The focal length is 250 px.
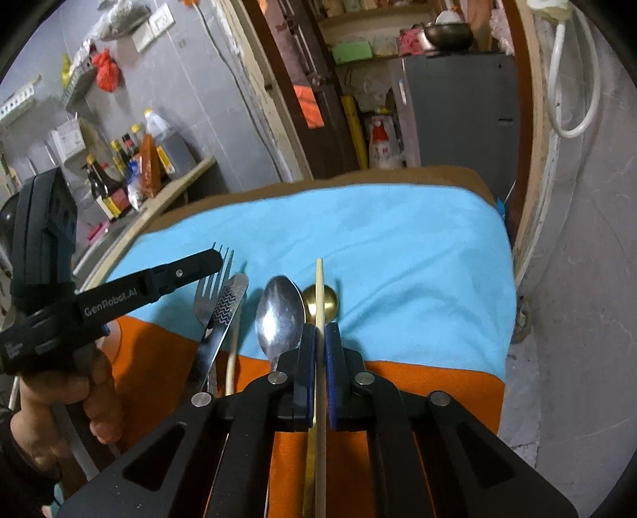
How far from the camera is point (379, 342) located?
0.133m

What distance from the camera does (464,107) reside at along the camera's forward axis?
24.79 inches

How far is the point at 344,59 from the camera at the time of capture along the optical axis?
1.151 meters

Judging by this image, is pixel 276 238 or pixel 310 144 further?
pixel 310 144

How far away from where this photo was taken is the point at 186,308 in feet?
0.666

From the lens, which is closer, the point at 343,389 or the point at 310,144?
the point at 343,389

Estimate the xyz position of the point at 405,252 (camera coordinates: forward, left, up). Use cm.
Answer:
(15.8, -6.0, 0.9)

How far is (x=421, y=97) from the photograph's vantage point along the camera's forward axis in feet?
2.143

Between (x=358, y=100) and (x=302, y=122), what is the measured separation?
112.0cm

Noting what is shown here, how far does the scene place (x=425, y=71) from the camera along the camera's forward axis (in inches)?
22.62

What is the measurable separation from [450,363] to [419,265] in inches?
2.57

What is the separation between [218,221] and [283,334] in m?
0.166

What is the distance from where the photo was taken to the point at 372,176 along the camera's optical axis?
0.708ft

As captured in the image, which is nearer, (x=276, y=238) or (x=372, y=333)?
(x=372, y=333)

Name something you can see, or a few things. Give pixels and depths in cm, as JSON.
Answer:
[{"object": "silver spoon", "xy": [278, 314], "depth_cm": 14.8}, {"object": "fork", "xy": [209, 287], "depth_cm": 18.3}, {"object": "pale chopstick", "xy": [319, 287], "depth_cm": 14.7}, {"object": "patterned knife", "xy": [229, 302], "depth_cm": 16.0}, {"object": "light blue cloth", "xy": [398, 247], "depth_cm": 16.3}]

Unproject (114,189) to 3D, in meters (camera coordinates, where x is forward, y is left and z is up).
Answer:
(0.586, 0.684, 0.258)

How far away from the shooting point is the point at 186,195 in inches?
24.98

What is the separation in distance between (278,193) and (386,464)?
9.64 inches
